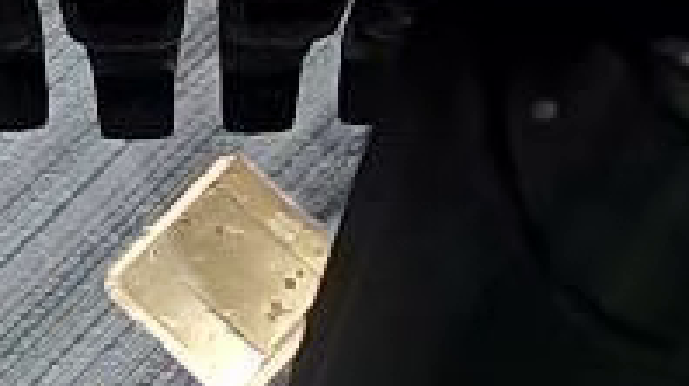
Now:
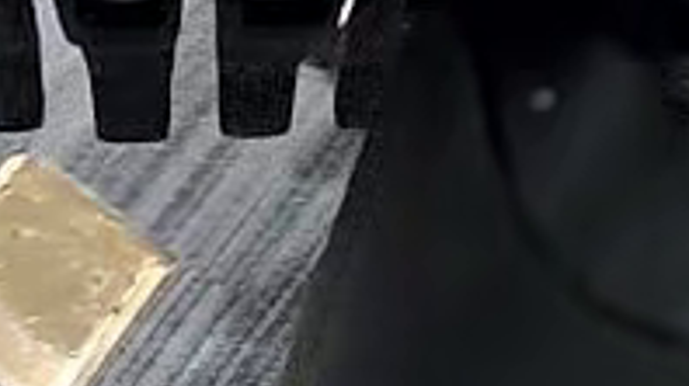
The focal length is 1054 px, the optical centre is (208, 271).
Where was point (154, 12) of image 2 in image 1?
on the gripper
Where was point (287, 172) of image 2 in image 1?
hidden
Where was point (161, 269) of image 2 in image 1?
hidden
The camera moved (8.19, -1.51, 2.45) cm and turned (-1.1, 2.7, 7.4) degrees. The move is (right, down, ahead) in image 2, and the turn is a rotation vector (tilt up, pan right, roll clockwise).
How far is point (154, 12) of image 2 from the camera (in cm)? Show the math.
Match in image 1: it moves with the camera, so can't triangulate
Depth by eye ~ 11.8 cm
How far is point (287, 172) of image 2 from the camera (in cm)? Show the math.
Match in image 1: hidden, so can't triangulate
Depth by eye ~ 60.2 cm
